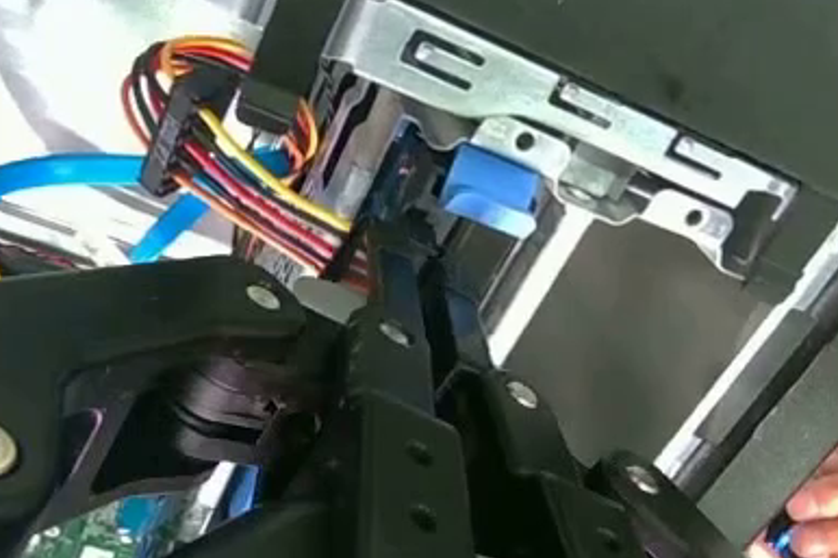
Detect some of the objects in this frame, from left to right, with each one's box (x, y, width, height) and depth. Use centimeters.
- multicolored power cable: [122, 37, 230, 237]; 15.1 cm
- blue plastic latch: [441, 145, 100, 94]; 15.0 cm

